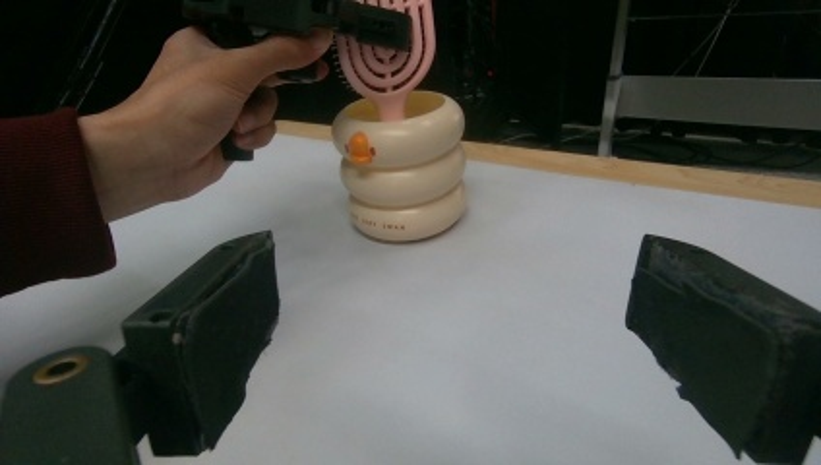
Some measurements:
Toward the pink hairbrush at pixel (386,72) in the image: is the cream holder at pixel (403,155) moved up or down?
Up.
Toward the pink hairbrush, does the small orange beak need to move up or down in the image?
Up.
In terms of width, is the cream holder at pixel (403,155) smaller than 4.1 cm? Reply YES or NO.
NO.
